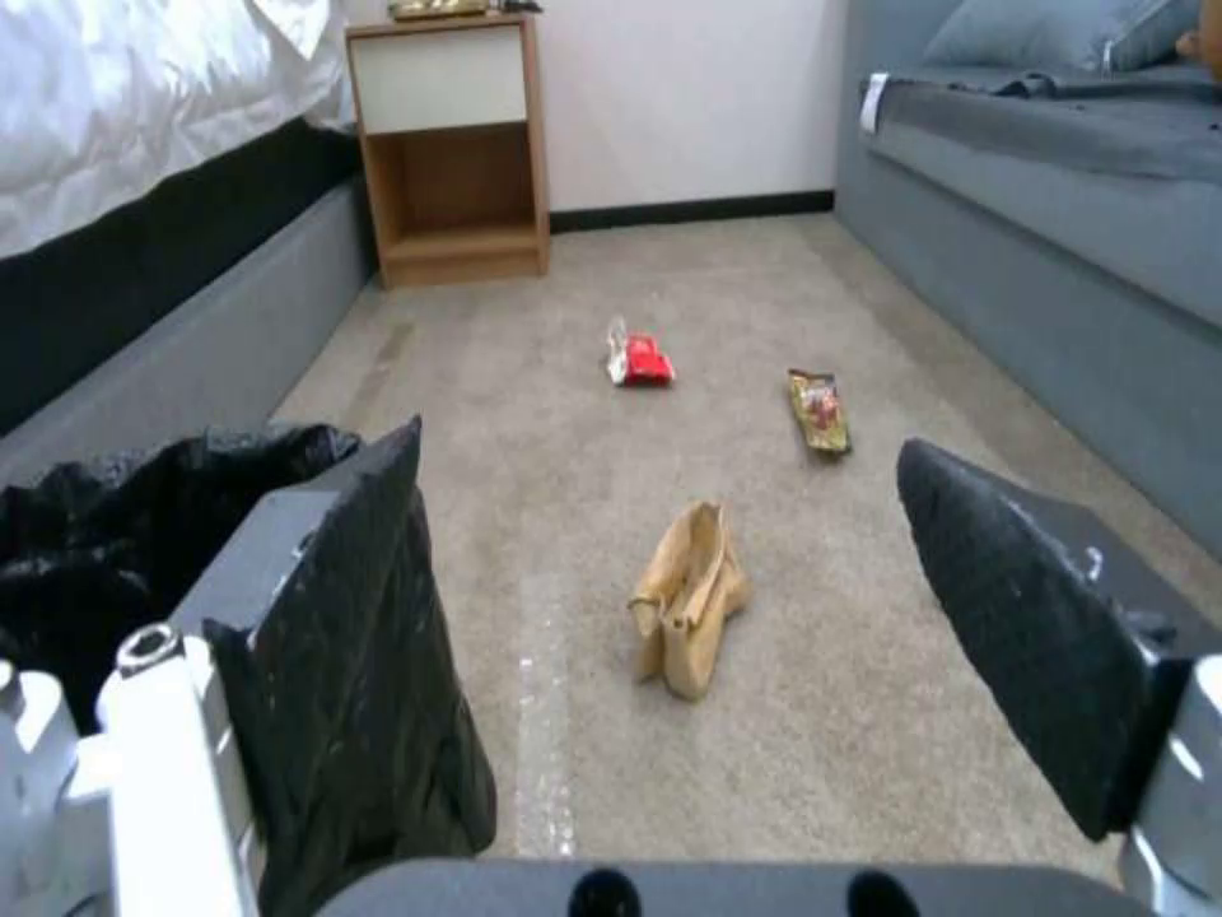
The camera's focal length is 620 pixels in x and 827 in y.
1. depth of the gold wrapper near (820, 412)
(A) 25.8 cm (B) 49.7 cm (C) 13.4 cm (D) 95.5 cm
D
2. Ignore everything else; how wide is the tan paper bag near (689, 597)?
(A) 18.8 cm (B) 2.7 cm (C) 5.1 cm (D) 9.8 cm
D
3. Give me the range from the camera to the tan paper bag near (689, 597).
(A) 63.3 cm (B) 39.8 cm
A
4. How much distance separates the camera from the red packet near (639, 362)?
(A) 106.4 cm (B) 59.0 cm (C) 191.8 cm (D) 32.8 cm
A
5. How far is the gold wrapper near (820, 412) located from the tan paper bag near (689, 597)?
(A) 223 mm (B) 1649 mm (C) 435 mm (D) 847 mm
C
